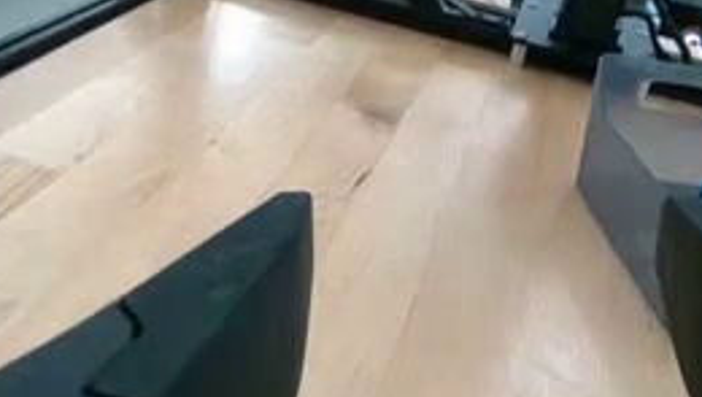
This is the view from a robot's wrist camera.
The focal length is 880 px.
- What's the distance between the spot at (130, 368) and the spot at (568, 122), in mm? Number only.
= 601
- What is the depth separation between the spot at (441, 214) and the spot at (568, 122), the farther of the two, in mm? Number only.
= 150
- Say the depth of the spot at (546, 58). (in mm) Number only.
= 729
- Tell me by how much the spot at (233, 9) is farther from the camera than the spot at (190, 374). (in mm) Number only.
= 646
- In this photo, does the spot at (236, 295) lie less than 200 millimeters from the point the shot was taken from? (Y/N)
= Y
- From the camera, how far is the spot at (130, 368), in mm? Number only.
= 67
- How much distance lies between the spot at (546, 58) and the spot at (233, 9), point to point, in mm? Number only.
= 266
